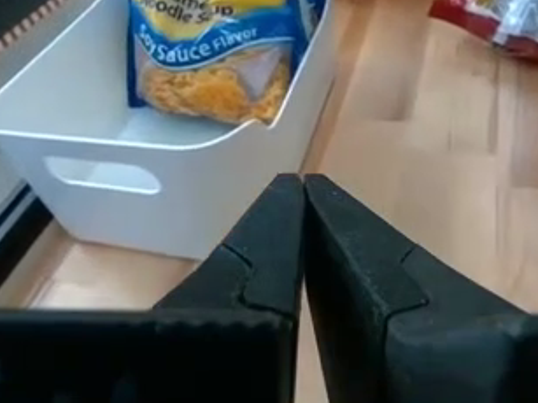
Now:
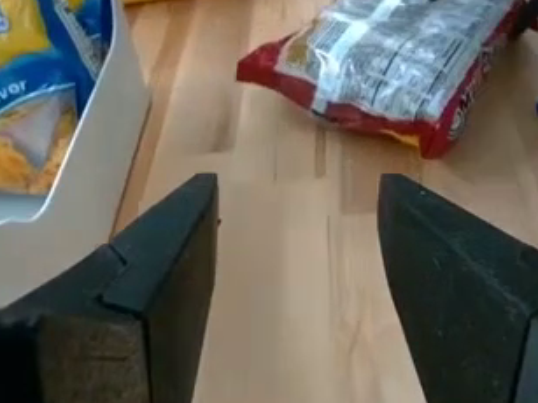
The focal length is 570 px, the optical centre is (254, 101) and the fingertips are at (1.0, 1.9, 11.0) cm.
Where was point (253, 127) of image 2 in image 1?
[429, 105]
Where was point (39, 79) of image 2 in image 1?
[268, 29]
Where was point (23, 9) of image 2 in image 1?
out of view
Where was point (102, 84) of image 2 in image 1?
[316, 43]
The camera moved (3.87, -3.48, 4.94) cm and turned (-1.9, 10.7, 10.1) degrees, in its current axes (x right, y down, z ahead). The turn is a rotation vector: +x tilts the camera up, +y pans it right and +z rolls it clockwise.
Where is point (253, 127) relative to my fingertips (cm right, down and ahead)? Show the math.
In image 1: (429, 105)
Lens distortion: small
Without the rotation = (429, 105) rotated by (1.9, -10.7, -10.1) degrees = (315, 66)
Parallax in x = 315 − 253 = 62 px
Pixels from centre = 315 − 254 = 61 px
Depth = (focal length × move right − pixels from centre × move ahead) ÷ parallax = (570 × 3.87 − 61 × 4.94) ÷ 62 = (2205.9 − 301.34) ÷ 62 = 1904.56 ÷ 62 = 30.7 cm
Right of the camera = (x − centre x) × depth ÷ focal length = (253 − 254) × 30.7 ÷ 570 = -0.1 cm
Down from the camera = (y − centre y) × depth ÷ focal length = (127 − 101) × 30.7 ÷ 570 = 1.4 cm
From the fingertips = (right, down, depth) − fingertips = (-0.1, 1.4, 30.7) − (1.0, 1.9, 11.0) = (-1.1, -0.5, 19.7) cm
Would closing now pinch that exact spot? no
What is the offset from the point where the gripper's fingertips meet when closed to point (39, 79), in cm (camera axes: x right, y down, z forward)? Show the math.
In image 1: (268, 29)
Lens distortion: small
Without the rotation = (268, 29) rotated by (1.9, -10.7, -10.1) degrees = (146, 17)
Parallax in x = 146 − 39 = 107 px
Pixels from centre = 146 − 254 = -108 px
Depth = (focal length × move right − pixels from centre × move ahead) ÷ parallax = (570 × 3.87 − (-108) × 4.94) ÷ 107 = (2205.9 − (-533.52)) ÷ 107 = 2739.42 ÷ 107 = 25.6 cm
Right of the camera = (x − centre x) × depth ÷ focal length = (39 − 254) × 25.6 ÷ 570 = -9.7 cm
Down from the camera = (y − centre y) × depth ÷ focal length = (79 − 101) × 25.6 ÷ 570 = -1.0 cm
From the fingertips = (right, down, depth) − fingertips = (-9.7, -1.0, 25.6) − (1.0, 1.9, 11.0) = (-10.7, -2.9, 14.6) cm
Would closing now pinch that exact spot? no
